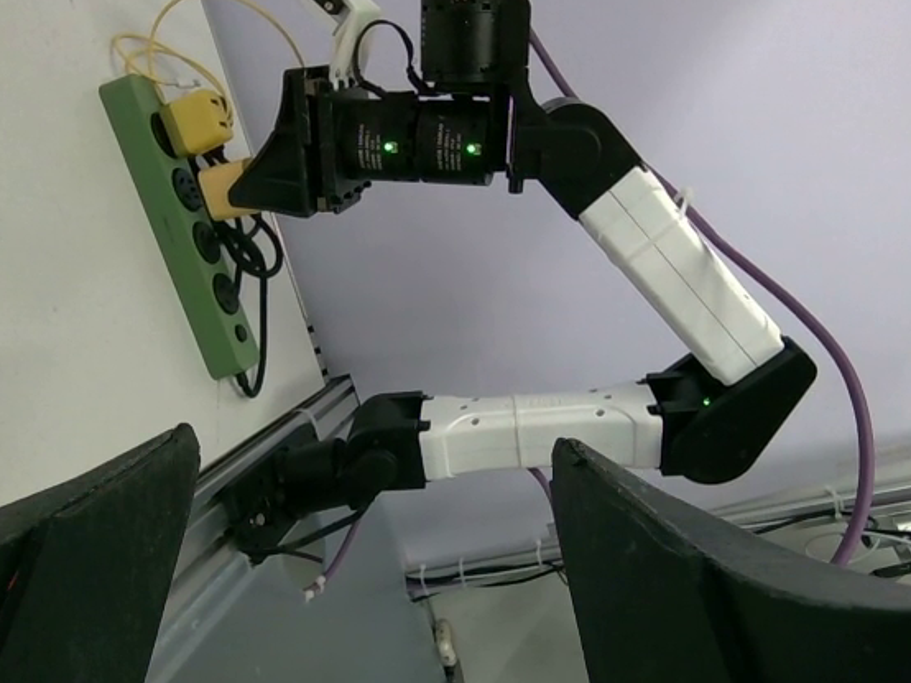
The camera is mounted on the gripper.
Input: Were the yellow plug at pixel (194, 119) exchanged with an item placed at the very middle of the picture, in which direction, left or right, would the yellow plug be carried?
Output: right
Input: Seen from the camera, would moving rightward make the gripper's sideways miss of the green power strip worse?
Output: yes
